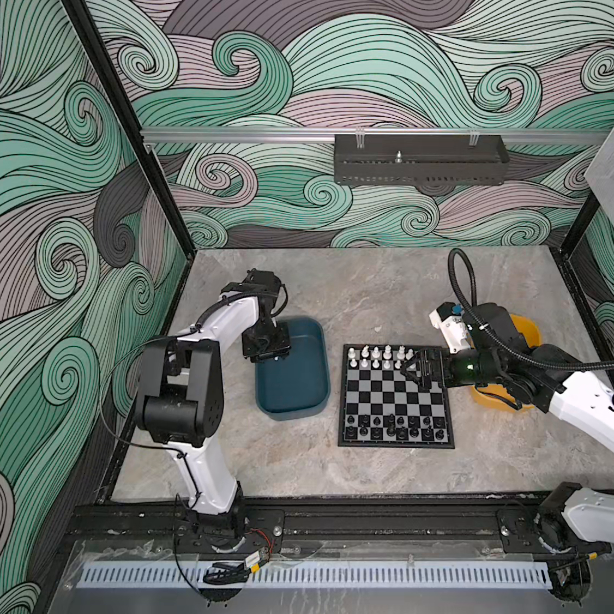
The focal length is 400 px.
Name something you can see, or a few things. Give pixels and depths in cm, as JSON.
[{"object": "black chess pieces group", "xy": [388, 426], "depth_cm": 85.0}]
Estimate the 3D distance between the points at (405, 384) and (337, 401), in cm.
16.4
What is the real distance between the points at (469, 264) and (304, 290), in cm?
55.3
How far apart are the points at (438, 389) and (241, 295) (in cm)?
51.5
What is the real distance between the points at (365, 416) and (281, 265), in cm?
55.5
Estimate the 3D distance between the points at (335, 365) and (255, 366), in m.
0.19
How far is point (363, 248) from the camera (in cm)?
127.0
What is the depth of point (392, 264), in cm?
121.8
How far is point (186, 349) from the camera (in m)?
0.53
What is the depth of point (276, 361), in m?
0.98
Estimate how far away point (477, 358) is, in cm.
64.5
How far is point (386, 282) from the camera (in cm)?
116.8
